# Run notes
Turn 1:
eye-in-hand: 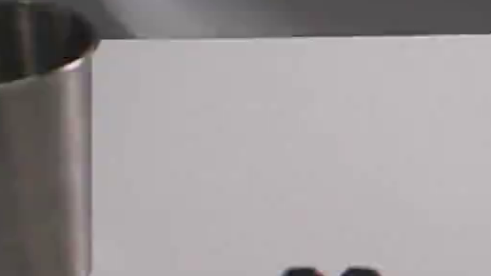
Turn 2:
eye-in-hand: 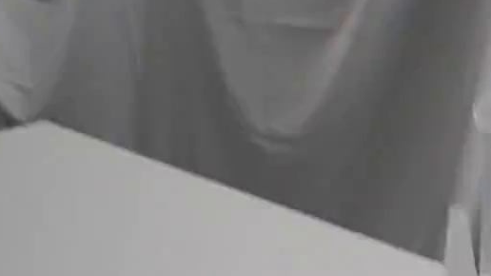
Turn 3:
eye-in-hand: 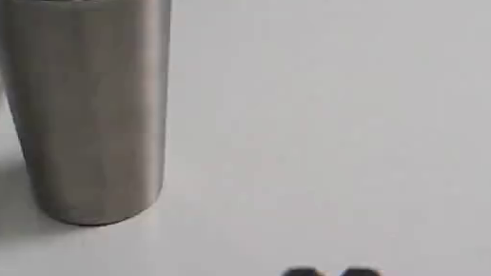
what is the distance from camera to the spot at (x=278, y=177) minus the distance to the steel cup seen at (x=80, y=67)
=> 92 mm.
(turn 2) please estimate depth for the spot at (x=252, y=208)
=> 837 mm.
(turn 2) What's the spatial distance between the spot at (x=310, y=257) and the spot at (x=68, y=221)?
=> 228 mm.
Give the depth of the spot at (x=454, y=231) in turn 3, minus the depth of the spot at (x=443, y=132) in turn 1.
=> -160 mm.
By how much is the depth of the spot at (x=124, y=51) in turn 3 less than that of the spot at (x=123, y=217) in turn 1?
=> 118 mm.
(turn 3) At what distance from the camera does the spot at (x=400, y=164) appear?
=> 449 mm.
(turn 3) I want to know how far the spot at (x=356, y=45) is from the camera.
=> 564 mm.
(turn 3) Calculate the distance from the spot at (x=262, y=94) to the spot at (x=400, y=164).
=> 100 mm.
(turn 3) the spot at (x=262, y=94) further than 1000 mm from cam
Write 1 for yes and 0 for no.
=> 0
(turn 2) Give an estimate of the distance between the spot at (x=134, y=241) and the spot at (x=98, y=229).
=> 42 mm.
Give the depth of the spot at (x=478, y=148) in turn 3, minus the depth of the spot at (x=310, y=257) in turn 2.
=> -257 mm.
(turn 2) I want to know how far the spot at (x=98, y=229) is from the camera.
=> 775 mm.
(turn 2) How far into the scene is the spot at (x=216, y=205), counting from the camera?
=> 840 mm.
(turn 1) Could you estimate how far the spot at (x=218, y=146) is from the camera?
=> 536 mm.
